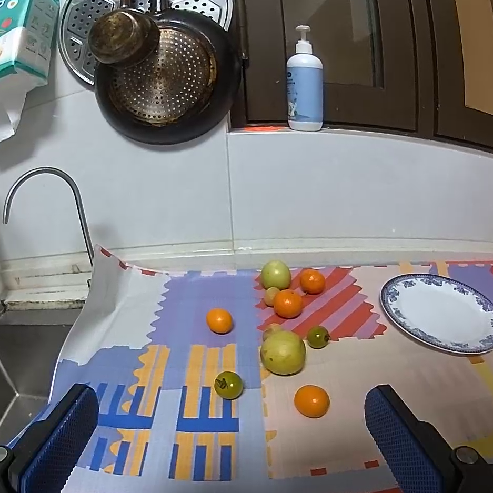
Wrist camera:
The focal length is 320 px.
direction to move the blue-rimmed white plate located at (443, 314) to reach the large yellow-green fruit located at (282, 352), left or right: left
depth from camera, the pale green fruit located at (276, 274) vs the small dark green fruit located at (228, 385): farther
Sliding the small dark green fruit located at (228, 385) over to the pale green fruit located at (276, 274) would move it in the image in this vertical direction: up.
